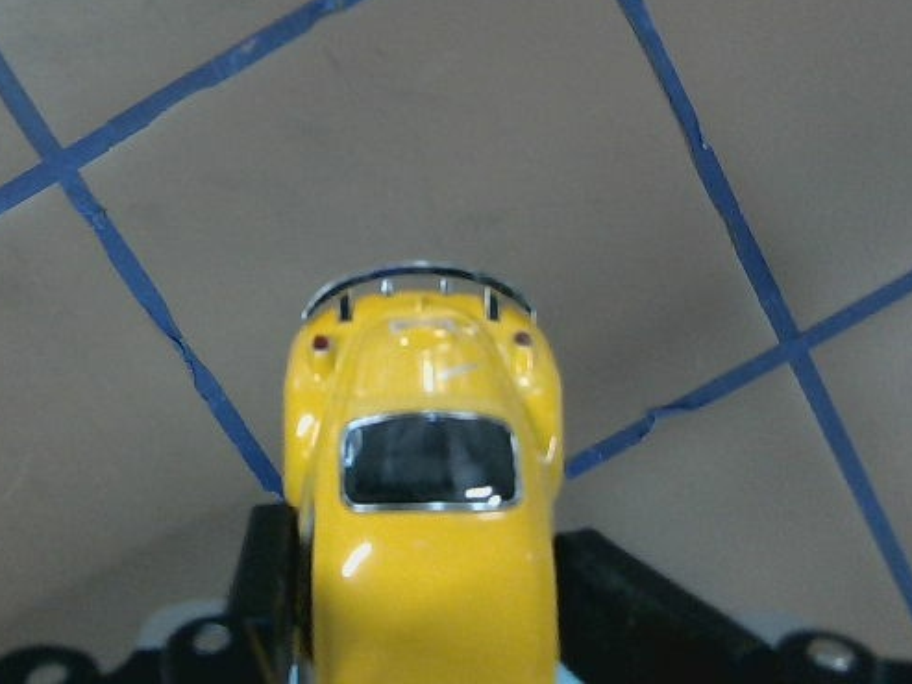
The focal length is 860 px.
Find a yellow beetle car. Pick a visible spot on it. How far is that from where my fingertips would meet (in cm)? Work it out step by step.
Where the fingertips would meet: at (426, 550), depth ≈ 16.0 cm
Yellow beetle car: at (422, 387), depth ≈ 14.3 cm
Forward = object depth - fingertip depth = 14.3 - 16.0 = -1.7 cm
Right of the fingertips ≈ -0.2 cm
Down from the fingertips ≈ -3.3 cm
Straight-line distance = sqrt(forward^2 + right^2 + down^2) = sqrt((-1.7)^2 + (-0.2)^2 + (-3.3)^2) = 3.7 cm
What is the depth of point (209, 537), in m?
0.40
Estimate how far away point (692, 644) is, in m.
0.11
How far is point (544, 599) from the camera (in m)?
0.13
